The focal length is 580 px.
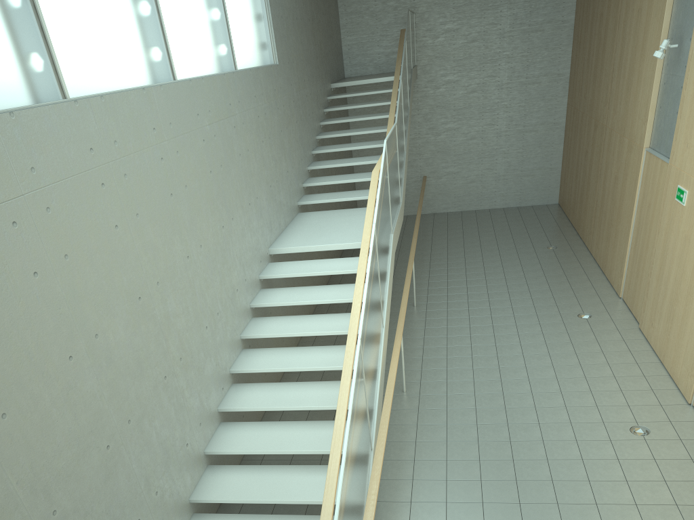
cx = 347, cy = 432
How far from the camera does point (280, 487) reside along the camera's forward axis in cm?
493

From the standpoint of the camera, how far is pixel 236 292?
6.07 m

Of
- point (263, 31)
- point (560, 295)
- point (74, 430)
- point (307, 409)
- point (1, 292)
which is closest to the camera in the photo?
point (1, 292)

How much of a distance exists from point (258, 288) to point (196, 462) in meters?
2.60

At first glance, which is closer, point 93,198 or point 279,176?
point 93,198

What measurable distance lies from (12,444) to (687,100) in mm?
7098

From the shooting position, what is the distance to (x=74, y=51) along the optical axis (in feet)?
11.6

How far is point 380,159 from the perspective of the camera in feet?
23.1

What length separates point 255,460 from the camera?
242 inches

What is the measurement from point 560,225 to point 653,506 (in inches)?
343

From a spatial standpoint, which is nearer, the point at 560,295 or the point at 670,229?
the point at 670,229

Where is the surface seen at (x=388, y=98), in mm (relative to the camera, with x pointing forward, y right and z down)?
(12667, 902, -7348)

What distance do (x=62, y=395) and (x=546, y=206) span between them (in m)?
12.7

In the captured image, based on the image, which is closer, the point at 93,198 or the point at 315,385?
the point at 93,198

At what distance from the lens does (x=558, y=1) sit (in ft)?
37.1

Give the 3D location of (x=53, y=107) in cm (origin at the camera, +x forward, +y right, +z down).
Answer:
(330, -168, -186)

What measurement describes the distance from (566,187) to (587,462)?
914 cm

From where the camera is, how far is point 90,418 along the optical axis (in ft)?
11.8

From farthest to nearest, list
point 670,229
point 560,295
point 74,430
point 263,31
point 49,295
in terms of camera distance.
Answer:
point 560,295, point 263,31, point 670,229, point 74,430, point 49,295

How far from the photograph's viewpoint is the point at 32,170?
3.13 m

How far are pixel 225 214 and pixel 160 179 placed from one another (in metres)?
1.33

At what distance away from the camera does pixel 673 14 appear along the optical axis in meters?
6.61

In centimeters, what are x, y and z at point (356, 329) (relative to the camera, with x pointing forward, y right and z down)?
(483, 8, -86)
